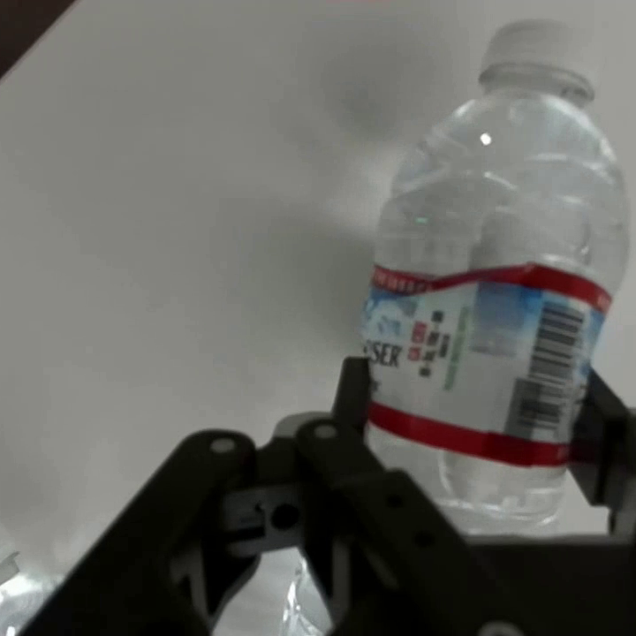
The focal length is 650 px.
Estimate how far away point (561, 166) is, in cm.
14.4
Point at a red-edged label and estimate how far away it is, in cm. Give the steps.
Position in the image: (491, 354)
Edge pixels: (362, 328), (585, 378)
Size in the image = √((585 - 362)² + (378 - 328)²) = 229 px
Real size ≈ 5.1 cm
Distance = focal length × real size / size in the image = 650 × 5.1 / 229 = 14.5 cm
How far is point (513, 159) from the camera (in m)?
0.145
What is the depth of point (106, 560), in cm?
9.0
